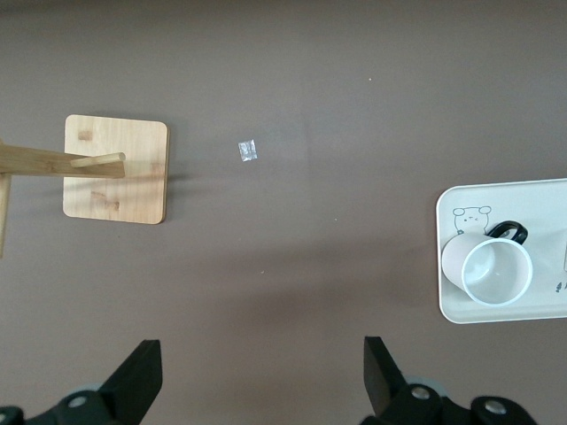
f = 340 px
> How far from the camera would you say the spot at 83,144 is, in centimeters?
53.4 cm
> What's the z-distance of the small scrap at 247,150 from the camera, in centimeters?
53.6 cm
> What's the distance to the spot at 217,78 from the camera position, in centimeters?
52.7 cm
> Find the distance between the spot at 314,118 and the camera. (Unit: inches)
20.8 in
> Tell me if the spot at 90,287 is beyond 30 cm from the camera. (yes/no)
Yes
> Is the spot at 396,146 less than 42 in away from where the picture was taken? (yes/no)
Yes
